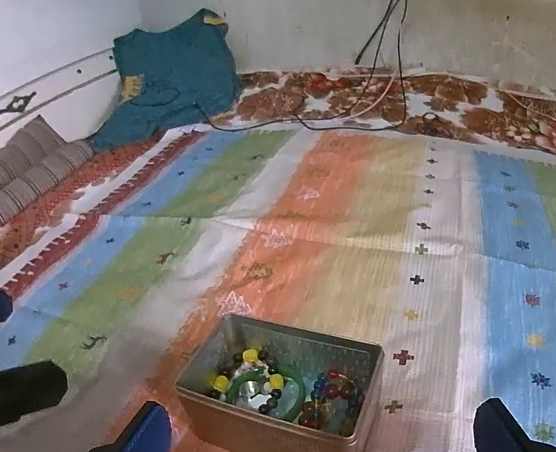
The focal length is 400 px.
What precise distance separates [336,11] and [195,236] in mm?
889

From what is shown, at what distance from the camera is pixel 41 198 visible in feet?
2.62

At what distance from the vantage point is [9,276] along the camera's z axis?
1.799 feet

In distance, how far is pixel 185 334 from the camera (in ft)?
1.31

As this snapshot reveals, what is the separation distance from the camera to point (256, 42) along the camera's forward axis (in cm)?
123.1

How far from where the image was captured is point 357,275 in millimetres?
461

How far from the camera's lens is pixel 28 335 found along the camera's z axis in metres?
0.42

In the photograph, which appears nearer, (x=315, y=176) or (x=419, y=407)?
(x=419, y=407)

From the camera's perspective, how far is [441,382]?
312 mm

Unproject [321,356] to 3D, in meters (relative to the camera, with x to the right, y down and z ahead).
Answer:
(0.036, 0.109, 0.317)

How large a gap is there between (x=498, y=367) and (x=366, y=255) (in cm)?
21.8

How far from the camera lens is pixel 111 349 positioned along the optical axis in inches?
15.45

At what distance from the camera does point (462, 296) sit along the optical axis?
0.40 meters

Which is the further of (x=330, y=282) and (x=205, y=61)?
(x=205, y=61)

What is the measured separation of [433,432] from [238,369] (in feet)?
0.60

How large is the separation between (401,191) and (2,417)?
1.995ft

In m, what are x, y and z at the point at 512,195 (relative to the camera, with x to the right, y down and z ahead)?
(0.390, -0.067, 0.587)

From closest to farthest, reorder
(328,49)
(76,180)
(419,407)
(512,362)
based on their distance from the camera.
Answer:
(419,407) → (512,362) → (76,180) → (328,49)

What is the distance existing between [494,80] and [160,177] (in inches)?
35.99

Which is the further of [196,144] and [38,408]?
[196,144]

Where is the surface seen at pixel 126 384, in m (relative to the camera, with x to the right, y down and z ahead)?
(-0.153, 0.147, 0.346)

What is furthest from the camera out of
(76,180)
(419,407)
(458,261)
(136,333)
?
(76,180)

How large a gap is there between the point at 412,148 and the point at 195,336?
0.57 m
